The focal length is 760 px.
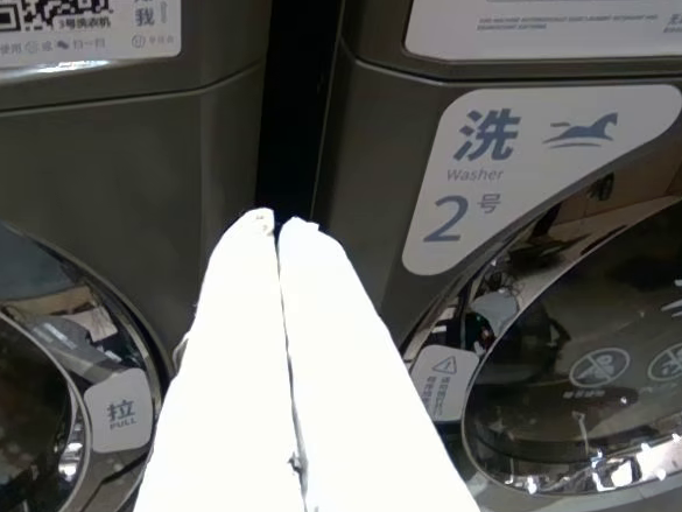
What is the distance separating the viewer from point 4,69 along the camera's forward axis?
1.181ft

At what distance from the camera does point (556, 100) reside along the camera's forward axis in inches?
18.45

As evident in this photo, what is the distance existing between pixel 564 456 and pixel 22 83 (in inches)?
26.35

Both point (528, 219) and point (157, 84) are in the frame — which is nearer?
point (157, 84)

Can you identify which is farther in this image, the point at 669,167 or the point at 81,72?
the point at 669,167

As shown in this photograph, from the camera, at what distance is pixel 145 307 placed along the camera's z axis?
0.513 metres

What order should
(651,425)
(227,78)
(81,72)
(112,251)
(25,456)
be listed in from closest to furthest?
(81,72) → (227,78) → (112,251) → (25,456) → (651,425)

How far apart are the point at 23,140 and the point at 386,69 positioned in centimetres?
20.3

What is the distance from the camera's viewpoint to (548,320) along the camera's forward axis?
646 millimetres

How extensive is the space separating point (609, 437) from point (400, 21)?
56.2 centimetres

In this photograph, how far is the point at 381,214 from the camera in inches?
20.05

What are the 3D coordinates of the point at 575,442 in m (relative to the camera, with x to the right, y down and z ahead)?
(0.231, 0.188, 0.818)

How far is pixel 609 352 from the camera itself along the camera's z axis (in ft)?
2.323

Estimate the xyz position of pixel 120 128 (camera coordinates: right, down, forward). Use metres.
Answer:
(-0.119, -0.069, 0.407)

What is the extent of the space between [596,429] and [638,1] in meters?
0.490

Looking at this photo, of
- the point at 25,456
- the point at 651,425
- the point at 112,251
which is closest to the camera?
the point at 112,251

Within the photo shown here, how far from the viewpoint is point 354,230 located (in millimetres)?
523

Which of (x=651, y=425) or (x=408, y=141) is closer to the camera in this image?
(x=408, y=141)

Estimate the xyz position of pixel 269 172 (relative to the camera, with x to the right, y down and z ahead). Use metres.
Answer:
(-0.050, -0.057, 0.523)

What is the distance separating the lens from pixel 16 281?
1.507 ft

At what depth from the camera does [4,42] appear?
0.352 meters

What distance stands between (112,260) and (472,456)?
1.406 feet

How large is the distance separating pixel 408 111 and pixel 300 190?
0.115 metres
